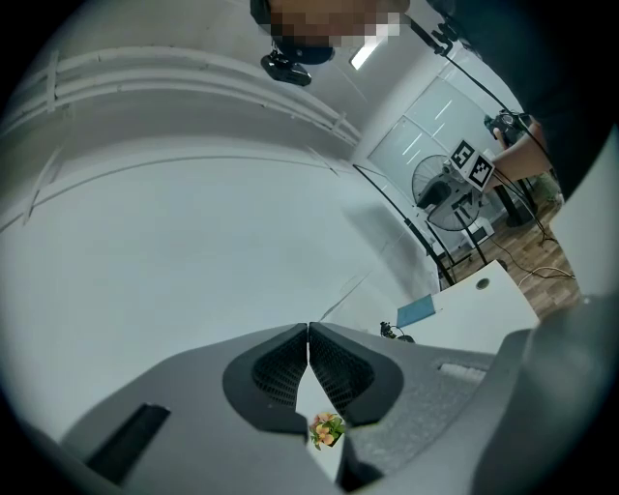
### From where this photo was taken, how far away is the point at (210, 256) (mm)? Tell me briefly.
Seen from the camera, the point at (210, 256) lies at a depth of 472 mm.

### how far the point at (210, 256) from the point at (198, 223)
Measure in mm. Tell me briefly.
Going straight from the point at (210, 256) to the point at (198, 223) covers 178 mm.

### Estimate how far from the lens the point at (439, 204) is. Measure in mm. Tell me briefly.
The point at (439, 204) appears at a camera distance of 279 mm.

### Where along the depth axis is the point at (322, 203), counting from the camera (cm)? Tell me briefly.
The point at (322, 203) lies at roughly 114 cm from the camera.

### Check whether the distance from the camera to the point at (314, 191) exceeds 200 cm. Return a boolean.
false

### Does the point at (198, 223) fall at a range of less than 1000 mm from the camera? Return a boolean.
true

